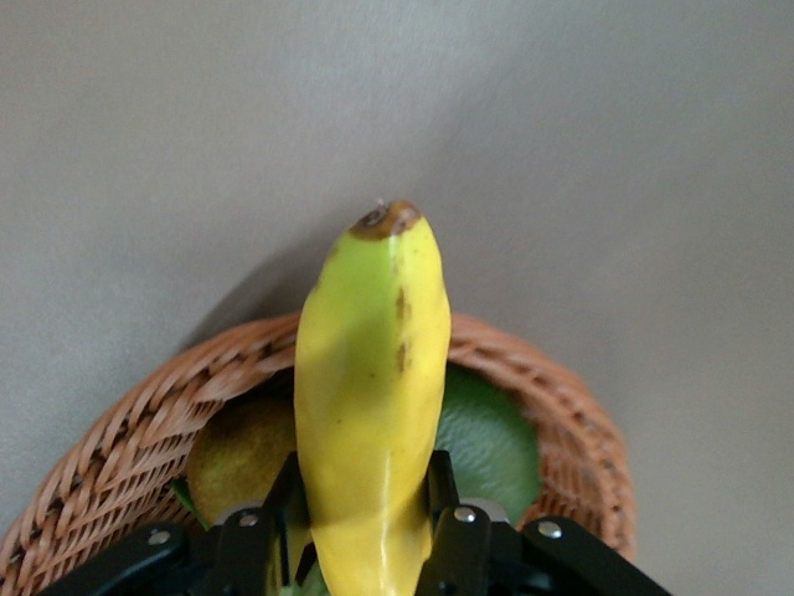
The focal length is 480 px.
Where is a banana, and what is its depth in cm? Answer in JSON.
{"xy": [374, 328], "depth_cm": 11.0}
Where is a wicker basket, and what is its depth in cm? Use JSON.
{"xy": [106, 489], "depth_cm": 17.8}
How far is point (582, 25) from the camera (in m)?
0.213
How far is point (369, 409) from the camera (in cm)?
11.7
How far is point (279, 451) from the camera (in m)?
0.185
